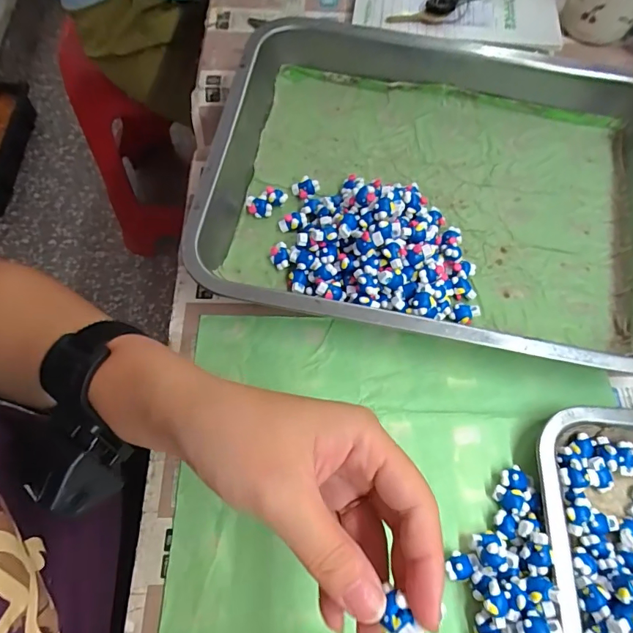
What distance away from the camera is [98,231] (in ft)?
4.85

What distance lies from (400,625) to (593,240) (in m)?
0.34

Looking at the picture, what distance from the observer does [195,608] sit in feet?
0.80

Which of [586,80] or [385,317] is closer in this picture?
[385,317]

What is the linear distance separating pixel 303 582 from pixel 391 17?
1.609 ft

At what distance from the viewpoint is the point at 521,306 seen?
34.4cm

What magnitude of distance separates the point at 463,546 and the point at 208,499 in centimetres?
16.3

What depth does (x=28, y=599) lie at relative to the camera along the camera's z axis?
17.9 cm

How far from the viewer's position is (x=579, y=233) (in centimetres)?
36.7

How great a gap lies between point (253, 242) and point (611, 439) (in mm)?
298

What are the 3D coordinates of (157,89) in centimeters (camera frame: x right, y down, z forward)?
(-30.9, -43.8, 91.1)

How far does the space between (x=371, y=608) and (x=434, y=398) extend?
0.17 meters

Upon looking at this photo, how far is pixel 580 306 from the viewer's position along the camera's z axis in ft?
1.12

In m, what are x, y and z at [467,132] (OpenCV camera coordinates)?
(0.134, -0.160, 0.403)

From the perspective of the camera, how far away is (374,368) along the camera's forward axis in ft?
1.05

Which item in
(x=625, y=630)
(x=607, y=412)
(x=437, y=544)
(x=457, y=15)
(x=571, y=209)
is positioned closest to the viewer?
(x=437, y=544)

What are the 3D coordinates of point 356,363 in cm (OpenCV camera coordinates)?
(2.9, 3.6, 32.0)

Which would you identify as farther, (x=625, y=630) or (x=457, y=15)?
(x=457, y=15)

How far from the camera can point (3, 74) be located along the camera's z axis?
6.994 ft

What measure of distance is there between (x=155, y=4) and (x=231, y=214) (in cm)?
70.1

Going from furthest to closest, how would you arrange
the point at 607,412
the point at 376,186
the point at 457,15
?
the point at 457,15 → the point at 376,186 → the point at 607,412

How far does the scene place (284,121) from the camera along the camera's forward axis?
1.356 feet
